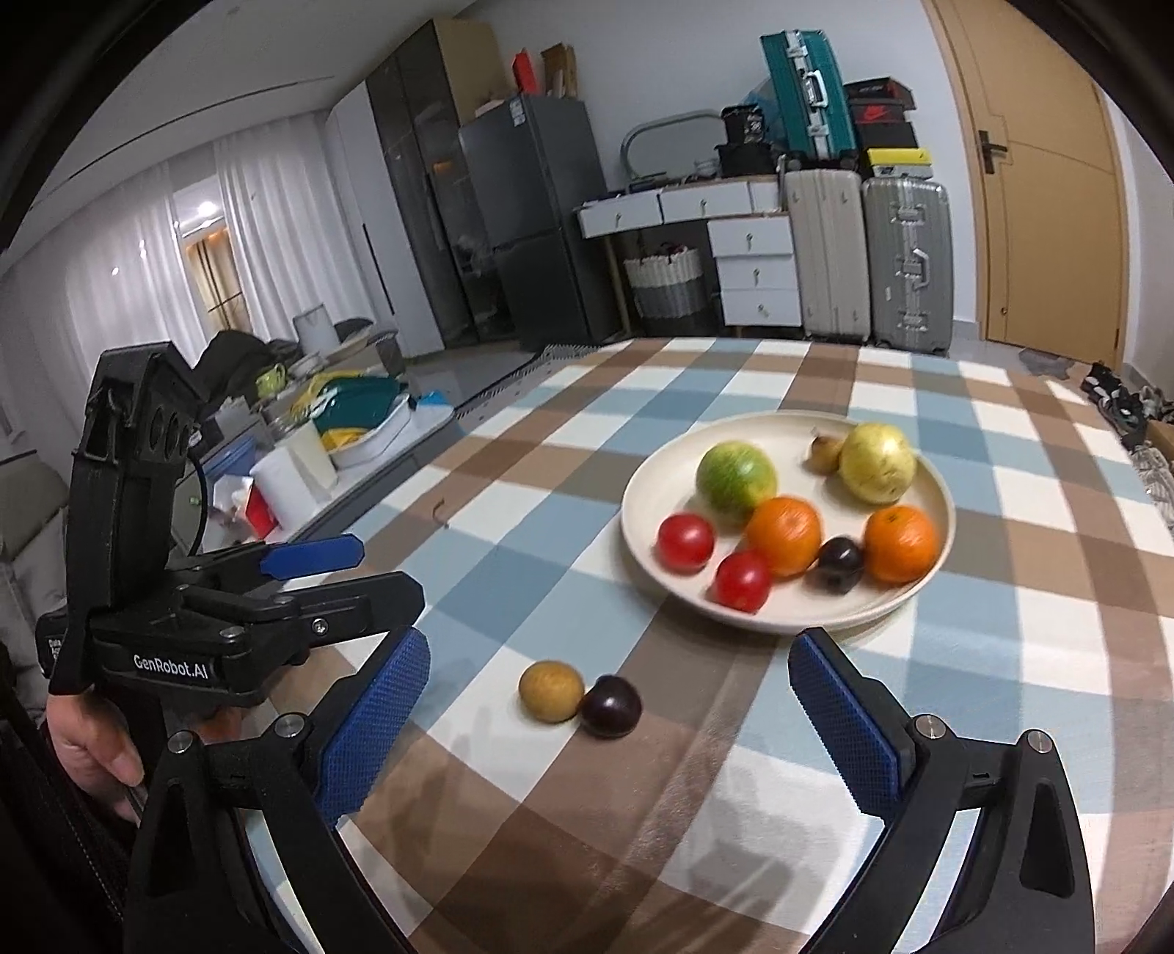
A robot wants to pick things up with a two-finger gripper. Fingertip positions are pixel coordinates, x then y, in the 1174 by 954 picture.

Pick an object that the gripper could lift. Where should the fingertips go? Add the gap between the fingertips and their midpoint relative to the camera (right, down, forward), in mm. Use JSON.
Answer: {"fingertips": [[566, 753], [601, 665]], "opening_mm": 47, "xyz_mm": [-10, 88, 185]}

